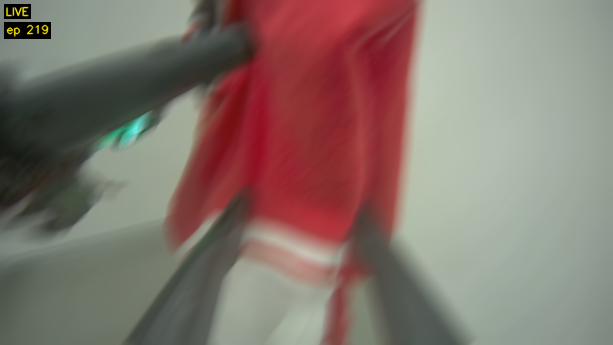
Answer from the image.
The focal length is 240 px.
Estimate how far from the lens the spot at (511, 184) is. About 40.6 cm
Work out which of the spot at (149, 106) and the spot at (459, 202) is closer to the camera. The spot at (149, 106)
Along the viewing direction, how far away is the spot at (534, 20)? About 33.4 cm
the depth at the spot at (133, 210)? About 62.1 cm
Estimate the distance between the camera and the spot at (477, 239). About 47.2 cm
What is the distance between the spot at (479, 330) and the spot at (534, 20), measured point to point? About 59.5 cm
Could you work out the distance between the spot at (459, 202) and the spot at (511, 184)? About 10.2 cm
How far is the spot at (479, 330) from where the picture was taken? About 49.2 cm
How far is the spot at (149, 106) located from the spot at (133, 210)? About 68.7 cm
